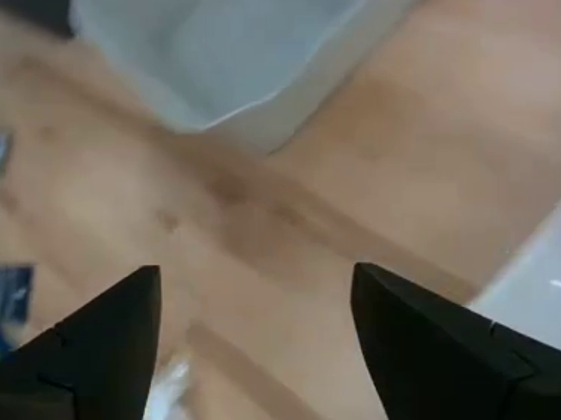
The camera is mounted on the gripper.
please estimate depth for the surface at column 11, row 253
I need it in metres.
around 0.362 m

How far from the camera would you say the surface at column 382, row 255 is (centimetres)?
around 26.9 cm

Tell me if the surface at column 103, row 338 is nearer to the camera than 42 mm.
no

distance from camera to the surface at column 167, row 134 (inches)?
around 13.0 in

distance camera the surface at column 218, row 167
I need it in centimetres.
around 31.2 cm

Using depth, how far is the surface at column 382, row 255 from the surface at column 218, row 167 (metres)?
around 0.116 m

